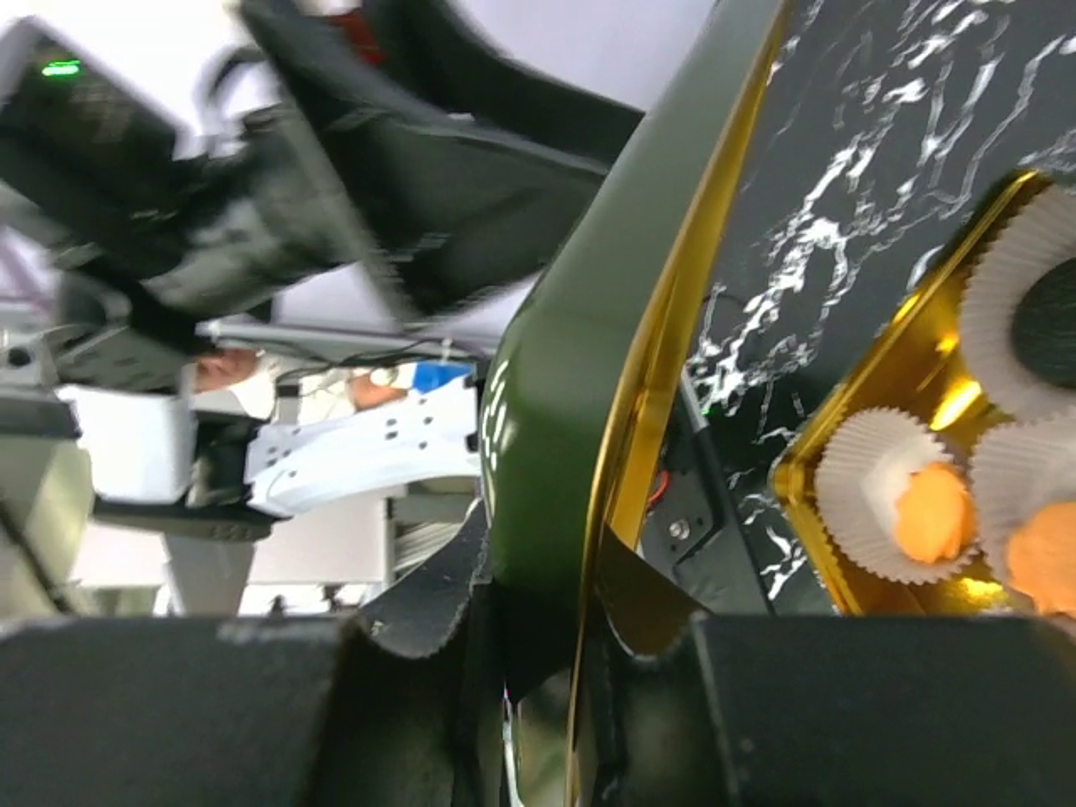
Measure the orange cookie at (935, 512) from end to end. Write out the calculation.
True size ≈ 4.0 cm
Edges: (935, 463), (935, 562)
Size in pixels = 562 - 463 = 99 px
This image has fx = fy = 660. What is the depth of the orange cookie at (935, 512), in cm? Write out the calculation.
Distance = focal length × true size / size in pixels = 660 × 4.0 / 99 = 26.7 cm
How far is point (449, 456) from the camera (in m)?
0.447
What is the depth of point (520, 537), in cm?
8.7
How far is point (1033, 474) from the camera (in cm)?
23.2
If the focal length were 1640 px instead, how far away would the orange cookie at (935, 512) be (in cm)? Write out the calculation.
Distance = focal length × true size / size in pixels = 1640 × 4.0 / 99 = 66.3 cm
